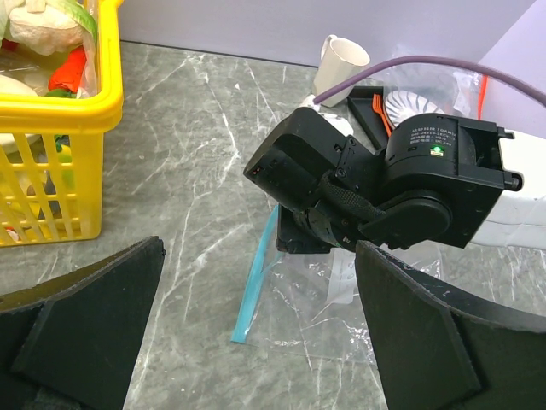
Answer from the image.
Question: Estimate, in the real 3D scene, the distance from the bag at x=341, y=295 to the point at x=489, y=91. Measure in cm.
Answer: The actual distance between the bag at x=341, y=295 and the point at x=489, y=91 is close to 71.0 centimetres.

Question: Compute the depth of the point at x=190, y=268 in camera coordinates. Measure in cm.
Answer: The point at x=190, y=268 sits 42.0 centimetres from the camera.

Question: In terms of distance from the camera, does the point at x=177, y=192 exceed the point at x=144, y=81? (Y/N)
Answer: N

